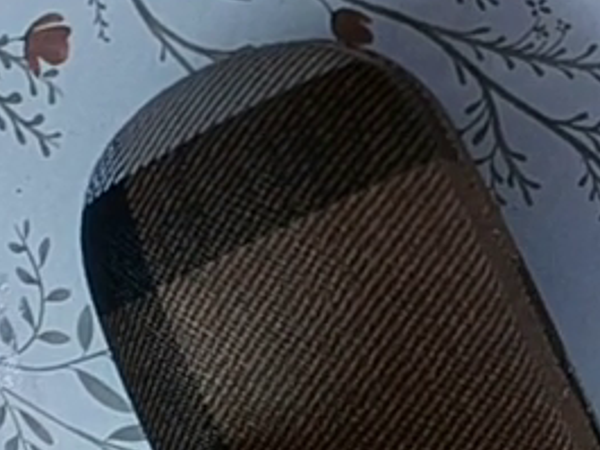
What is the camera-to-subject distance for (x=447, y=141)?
99mm

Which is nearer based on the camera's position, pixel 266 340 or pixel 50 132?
pixel 266 340

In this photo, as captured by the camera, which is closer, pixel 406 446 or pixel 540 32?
pixel 406 446

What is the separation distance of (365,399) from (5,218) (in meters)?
0.09

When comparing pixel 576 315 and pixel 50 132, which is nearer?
pixel 576 315

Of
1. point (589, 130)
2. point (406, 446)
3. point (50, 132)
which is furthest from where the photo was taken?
point (50, 132)

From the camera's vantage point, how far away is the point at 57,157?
0.15 meters

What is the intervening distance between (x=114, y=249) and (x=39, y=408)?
0.06 metres

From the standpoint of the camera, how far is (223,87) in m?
0.10

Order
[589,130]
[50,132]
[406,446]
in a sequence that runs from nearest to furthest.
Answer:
[406,446], [589,130], [50,132]

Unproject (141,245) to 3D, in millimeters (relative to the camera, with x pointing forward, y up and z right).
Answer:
(104, -3, -22)

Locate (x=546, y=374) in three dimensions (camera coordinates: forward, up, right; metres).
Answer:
(0.093, -0.020, 0.030)

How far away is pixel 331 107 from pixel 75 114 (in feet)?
0.22

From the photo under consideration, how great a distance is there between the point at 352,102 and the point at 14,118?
0.274ft

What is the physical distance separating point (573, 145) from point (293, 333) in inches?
2.35

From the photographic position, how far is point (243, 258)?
3.86 inches

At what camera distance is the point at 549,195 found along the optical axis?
4.88 inches

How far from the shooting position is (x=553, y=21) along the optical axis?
0.12 m

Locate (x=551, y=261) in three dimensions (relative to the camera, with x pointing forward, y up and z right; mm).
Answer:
(125, -7, 42)

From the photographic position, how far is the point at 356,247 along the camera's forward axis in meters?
0.09

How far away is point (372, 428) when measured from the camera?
0.09 m

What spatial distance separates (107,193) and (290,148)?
0.03 meters

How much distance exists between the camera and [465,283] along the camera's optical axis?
0.305 ft
